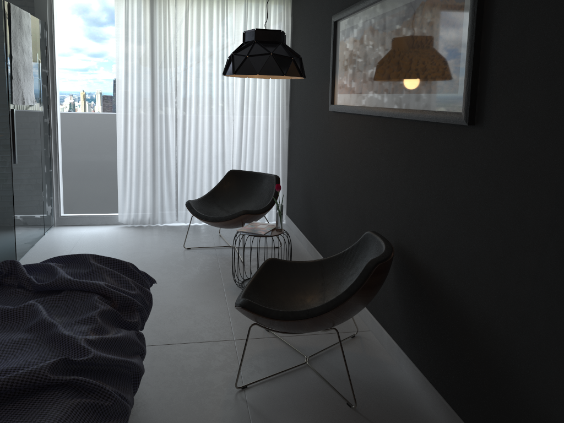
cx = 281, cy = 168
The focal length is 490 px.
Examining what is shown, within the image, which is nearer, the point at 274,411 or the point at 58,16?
the point at 274,411

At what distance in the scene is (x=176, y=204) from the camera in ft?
17.5

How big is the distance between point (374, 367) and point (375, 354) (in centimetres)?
13

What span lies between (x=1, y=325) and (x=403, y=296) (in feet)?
6.15

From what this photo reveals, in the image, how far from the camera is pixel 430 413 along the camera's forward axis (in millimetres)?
2245

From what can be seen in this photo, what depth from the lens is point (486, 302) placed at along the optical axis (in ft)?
6.21

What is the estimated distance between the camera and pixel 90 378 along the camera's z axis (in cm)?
159

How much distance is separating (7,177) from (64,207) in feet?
4.52

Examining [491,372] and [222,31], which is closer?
[491,372]

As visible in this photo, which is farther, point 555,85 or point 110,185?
point 110,185

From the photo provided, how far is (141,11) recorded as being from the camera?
5.00m

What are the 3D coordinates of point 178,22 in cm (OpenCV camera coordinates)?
(-108, -152, 507)

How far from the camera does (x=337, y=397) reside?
2349mm

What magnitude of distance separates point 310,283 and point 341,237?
84 cm

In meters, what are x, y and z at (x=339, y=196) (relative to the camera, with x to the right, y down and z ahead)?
(0.44, 0.21, 3.68)

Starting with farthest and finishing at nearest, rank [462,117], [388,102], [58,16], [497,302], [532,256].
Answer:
[58,16], [388,102], [462,117], [497,302], [532,256]

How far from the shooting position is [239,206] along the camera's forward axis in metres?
4.76

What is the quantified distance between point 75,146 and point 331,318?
392 cm

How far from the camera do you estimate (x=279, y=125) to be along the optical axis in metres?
5.39

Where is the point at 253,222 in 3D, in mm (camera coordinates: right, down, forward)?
(-227, 429, 3811)

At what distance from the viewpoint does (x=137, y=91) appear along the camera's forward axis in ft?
16.7

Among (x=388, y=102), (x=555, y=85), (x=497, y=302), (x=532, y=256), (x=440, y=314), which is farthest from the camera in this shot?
(x=388, y=102)

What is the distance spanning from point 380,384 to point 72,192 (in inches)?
157
